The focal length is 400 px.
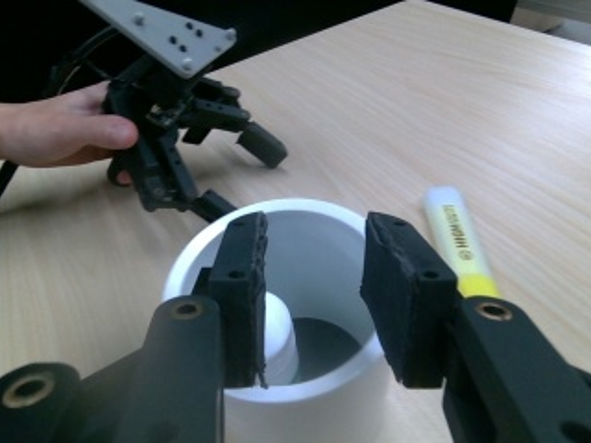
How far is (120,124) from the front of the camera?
246 mm

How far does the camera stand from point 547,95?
14.92 inches

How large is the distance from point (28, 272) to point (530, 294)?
1.113 ft

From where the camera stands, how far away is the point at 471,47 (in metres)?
0.465

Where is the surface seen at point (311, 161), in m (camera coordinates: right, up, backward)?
(0.013, 0.052, -0.348)

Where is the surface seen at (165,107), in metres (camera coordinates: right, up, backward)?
(-0.085, 0.074, -0.259)

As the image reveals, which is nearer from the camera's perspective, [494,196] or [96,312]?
[96,312]

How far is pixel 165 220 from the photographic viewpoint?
315mm

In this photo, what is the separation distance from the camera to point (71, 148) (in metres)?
0.264

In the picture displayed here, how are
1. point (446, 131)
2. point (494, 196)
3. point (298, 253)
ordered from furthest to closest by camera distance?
point (446, 131) → point (494, 196) → point (298, 253)

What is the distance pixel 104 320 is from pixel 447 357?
0.775ft

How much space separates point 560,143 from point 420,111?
0.117 m

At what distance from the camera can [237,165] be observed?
35.6 centimetres

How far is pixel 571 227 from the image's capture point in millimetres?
266

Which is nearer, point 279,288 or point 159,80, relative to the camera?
point 279,288

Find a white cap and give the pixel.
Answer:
(279, 342)

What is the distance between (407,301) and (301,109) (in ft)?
1.181

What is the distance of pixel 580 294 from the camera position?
232 mm
